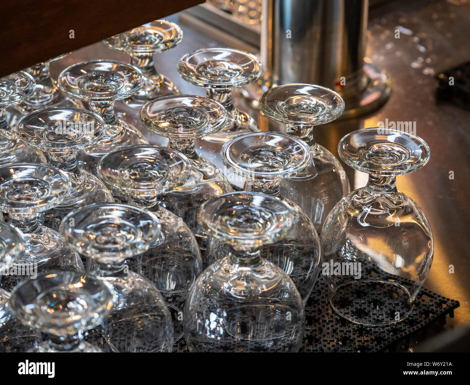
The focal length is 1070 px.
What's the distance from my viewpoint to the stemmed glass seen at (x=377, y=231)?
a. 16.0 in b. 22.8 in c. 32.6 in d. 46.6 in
c.
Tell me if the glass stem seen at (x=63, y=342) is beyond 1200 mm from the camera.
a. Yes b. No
b.
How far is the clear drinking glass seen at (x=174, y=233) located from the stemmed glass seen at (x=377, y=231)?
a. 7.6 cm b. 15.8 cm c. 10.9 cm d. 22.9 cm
b.
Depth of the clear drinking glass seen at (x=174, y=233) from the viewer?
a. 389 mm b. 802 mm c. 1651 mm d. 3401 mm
b.
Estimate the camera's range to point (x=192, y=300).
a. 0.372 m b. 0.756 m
b.
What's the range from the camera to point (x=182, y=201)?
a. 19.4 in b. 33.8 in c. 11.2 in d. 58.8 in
b.
